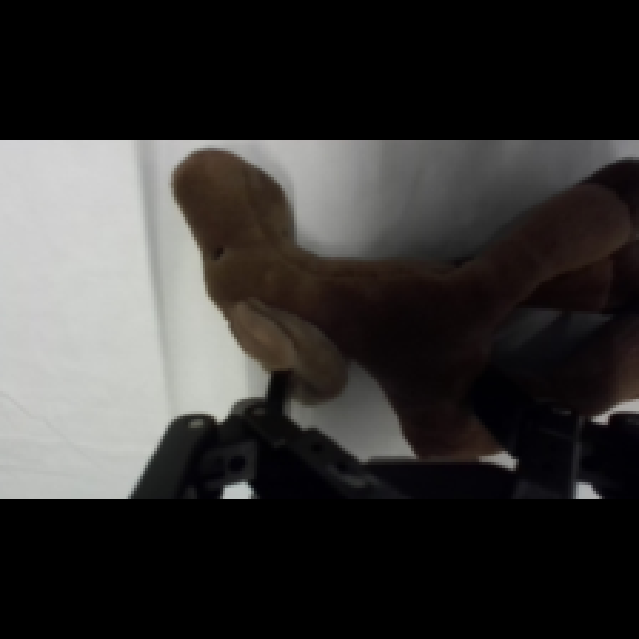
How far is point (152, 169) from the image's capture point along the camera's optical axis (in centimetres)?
17.0

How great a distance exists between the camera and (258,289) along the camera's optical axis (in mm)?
127

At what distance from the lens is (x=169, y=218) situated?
0.582 feet

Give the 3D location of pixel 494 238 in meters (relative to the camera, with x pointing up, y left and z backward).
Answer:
(0.039, -0.080, -0.158)

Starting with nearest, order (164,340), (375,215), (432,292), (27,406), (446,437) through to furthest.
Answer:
1. (432,292)
2. (446,437)
3. (375,215)
4. (164,340)
5. (27,406)

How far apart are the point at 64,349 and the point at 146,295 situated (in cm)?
7.3

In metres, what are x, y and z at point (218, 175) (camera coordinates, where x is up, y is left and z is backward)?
(0.052, 0.036, -0.120)

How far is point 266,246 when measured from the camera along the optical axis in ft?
0.416

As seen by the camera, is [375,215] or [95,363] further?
[95,363]

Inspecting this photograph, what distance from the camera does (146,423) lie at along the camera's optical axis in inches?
8.86

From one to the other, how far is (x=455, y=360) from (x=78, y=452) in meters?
0.260

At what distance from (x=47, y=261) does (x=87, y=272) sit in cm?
2.4

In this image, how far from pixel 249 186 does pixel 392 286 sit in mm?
62

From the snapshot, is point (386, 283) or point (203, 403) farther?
point (203, 403)

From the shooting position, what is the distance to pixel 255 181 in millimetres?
127

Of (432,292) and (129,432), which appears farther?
(129,432)

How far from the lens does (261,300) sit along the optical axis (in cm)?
12.7

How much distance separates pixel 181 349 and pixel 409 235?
0.466 feet

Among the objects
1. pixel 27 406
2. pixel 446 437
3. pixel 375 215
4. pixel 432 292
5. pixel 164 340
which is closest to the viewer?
pixel 432 292

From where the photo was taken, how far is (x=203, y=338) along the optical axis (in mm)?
198

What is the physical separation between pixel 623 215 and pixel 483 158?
0.190ft

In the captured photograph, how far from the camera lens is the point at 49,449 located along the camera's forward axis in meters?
0.245

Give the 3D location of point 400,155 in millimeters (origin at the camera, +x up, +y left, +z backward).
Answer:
(74, -35, -152)
